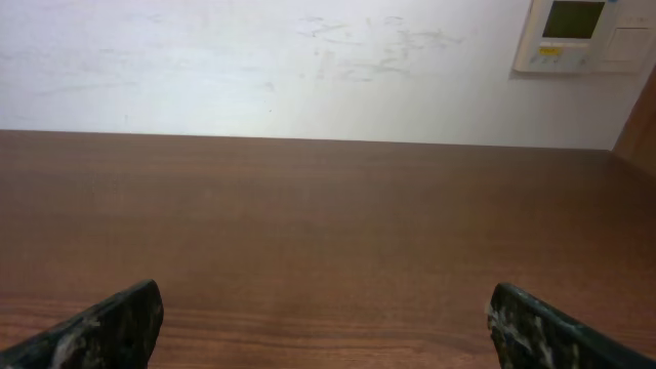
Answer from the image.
the surface at [208, 285] z-depth ... 32 centimetres
farther from viewpoint the surface at [447, 243] vs the surface at [321, 191] ... the surface at [321, 191]
closer one (the surface at [290, 176], the surface at [432, 275]) ... the surface at [432, 275]
the surface at [551, 283] camera range ... 34 centimetres
the surface at [502, 64] depth ... 57 centimetres
3D dist the surface at [502, 64] to the surface at [551, 283] ... 39 centimetres
distance the surface at [290, 176] to the surface at [321, 191] ... 6 centimetres
Euclidean distance the surface at [432, 275] to the surface at [447, 243] ... 6 centimetres
